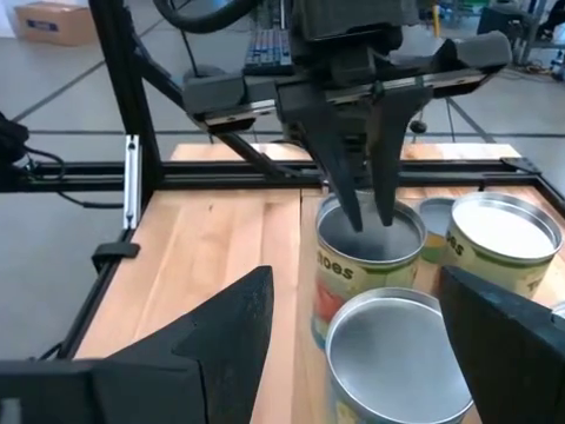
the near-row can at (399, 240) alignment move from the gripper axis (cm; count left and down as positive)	-3, 4
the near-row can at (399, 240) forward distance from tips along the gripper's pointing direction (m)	0.12
